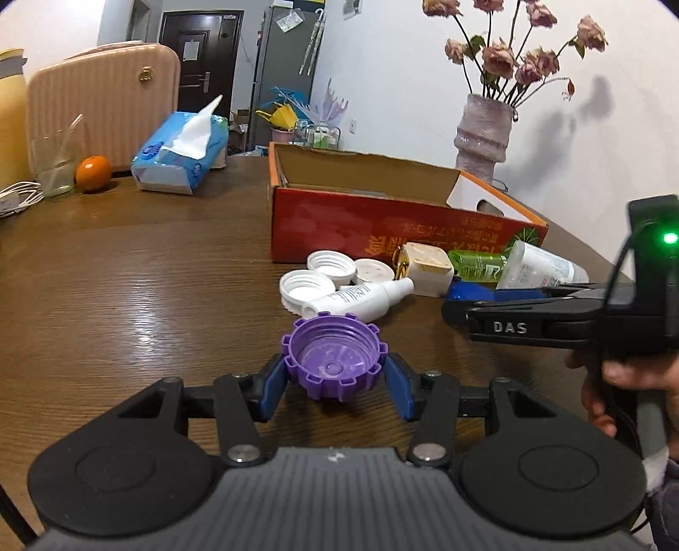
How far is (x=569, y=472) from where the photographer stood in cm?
4.2

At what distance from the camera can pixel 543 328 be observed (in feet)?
0.48

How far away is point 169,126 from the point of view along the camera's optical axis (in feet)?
1.28

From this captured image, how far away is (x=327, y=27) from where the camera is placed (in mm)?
2198

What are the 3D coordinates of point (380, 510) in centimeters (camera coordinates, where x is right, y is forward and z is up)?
(0.7, 4.3, -3.9)

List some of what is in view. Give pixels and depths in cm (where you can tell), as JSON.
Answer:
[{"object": "table", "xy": [127, 276], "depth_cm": 23.2}, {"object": "purple cap", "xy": [335, 355], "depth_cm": 16.0}, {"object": "tissue pack", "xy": [178, 156], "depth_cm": 35.4}, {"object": "glass", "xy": [57, 163]}]

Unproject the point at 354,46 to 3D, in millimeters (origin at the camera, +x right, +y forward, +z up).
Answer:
(117, 1773, 1660)

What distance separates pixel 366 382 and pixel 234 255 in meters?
0.20

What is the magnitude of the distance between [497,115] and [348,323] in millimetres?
685

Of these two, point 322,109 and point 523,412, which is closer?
point 523,412

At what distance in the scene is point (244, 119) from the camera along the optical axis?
362.1 centimetres

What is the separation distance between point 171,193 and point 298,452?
1.441 ft

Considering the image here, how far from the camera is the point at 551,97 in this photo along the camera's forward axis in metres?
0.61

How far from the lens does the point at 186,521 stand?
3.6 centimetres

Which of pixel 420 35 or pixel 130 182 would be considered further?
pixel 420 35

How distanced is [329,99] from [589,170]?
7.142ft

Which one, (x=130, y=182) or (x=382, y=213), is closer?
(x=382, y=213)

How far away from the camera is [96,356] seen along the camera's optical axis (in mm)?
159
